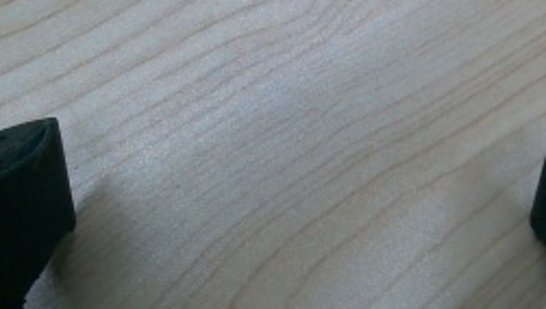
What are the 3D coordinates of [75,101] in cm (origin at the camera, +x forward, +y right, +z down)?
(10.4, -4.4, -1.2)

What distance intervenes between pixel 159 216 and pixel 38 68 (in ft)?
0.150

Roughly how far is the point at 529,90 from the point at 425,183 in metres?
0.035

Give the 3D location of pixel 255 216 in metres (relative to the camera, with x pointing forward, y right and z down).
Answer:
(0.096, -0.004, 0.012)

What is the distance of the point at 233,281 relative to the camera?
9.1 centimetres

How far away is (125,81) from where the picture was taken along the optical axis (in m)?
0.106

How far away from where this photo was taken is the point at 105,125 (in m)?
0.102

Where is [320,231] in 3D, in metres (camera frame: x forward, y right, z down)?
(0.095, 0.010, 0.015)

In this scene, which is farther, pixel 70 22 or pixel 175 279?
pixel 70 22

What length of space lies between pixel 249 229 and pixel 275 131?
0.072 feet

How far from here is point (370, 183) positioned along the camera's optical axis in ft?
0.324

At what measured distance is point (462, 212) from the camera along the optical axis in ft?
0.319

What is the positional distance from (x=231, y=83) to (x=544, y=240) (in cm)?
7.2

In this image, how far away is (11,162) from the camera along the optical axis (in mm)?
68

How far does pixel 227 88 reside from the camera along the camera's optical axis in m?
0.106

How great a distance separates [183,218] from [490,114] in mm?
71

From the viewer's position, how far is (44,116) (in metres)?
0.103

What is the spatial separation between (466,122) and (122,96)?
7.6cm

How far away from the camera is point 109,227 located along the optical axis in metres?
0.094
